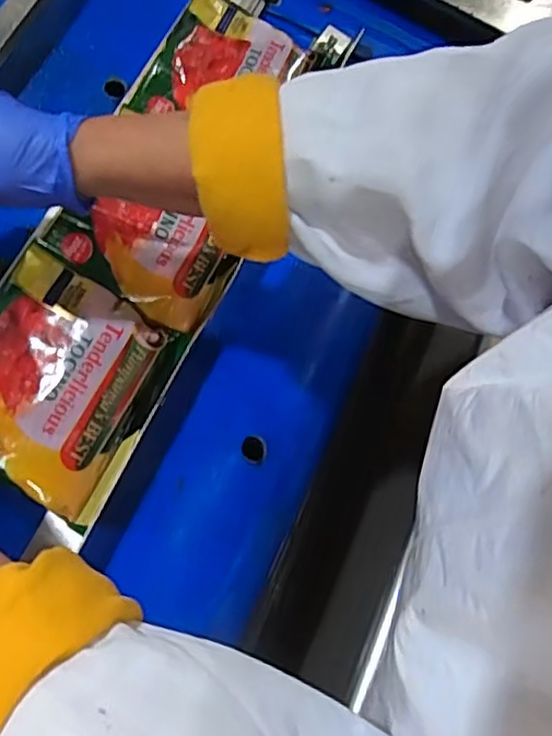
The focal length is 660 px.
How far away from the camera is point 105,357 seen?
430mm

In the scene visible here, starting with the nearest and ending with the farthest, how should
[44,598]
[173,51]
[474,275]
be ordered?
[44,598] → [474,275] → [173,51]

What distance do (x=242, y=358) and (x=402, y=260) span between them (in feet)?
0.556

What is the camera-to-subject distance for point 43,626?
0.251 m

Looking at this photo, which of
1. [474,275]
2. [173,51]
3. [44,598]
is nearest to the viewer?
[44,598]

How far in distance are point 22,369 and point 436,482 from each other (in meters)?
0.272

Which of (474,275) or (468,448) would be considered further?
(474,275)

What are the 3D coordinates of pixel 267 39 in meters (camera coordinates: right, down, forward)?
(-0.010, -0.267, 0.517)

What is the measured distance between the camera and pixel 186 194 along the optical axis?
1.152 feet

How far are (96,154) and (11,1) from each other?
0.283 m

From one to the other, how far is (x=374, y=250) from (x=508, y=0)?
37.1 centimetres

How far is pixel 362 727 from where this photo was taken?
11.23 inches

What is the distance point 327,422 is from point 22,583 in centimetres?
28.2

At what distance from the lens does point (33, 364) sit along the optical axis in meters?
0.419

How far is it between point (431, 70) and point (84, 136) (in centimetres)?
17.2

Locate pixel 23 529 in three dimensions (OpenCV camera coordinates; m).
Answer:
(-0.160, 0.099, 0.408)

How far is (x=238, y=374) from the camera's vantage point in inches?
19.23

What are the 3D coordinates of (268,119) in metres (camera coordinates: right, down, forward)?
(-0.006, -0.125, 0.323)

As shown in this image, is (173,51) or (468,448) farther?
(173,51)

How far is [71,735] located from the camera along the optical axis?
0.226m

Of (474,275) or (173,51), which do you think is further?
(173,51)

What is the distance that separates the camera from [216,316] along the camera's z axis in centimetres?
47.8

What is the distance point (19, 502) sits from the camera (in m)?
0.411
